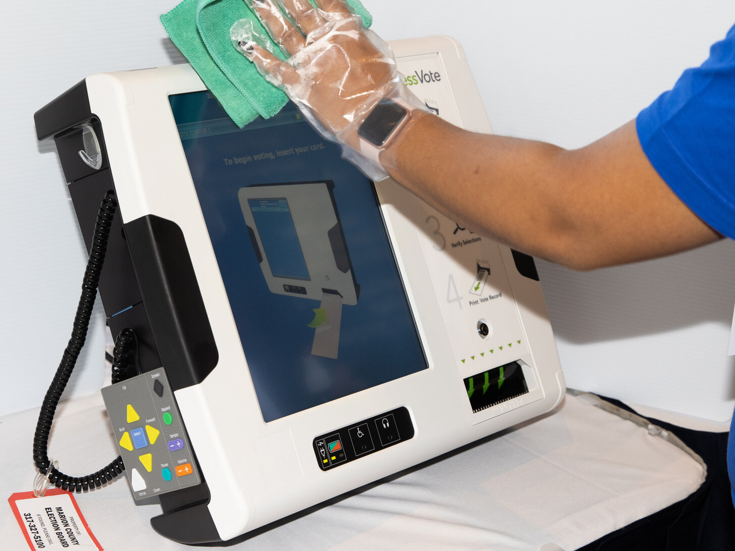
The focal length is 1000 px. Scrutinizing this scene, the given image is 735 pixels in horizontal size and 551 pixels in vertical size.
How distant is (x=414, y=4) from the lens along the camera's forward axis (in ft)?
4.11

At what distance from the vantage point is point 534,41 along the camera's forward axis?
46.3 inches

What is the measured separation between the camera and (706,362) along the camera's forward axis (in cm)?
123

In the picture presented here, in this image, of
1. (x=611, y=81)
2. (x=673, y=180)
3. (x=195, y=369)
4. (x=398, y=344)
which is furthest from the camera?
(x=611, y=81)

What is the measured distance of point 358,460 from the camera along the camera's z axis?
0.89 m

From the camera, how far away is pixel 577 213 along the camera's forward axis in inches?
25.4

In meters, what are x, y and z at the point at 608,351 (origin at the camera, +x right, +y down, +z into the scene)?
(0.30, 0.09, 1.26)

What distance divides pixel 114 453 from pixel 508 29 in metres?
0.66

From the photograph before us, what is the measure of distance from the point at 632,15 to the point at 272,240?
505mm

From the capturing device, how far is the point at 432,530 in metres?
0.94

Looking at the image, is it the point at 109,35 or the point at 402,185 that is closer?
the point at 402,185

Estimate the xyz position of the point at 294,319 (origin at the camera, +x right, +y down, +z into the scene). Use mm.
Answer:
(-66, 40, 898)

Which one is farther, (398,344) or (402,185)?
(398,344)

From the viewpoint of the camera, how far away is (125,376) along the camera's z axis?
867 mm

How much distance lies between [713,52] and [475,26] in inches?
24.7

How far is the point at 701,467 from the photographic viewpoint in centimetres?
111

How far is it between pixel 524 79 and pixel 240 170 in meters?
0.45

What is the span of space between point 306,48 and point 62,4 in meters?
0.31

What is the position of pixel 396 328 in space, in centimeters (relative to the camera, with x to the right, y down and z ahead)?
(3, 5, 96)

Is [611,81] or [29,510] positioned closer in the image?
[29,510]

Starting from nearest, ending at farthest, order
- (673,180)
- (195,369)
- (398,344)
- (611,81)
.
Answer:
1. (673,180)
2. (195,369)
3. (398,344)
4. (611,81)

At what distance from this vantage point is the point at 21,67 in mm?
979

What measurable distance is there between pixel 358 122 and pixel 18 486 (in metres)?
0.50
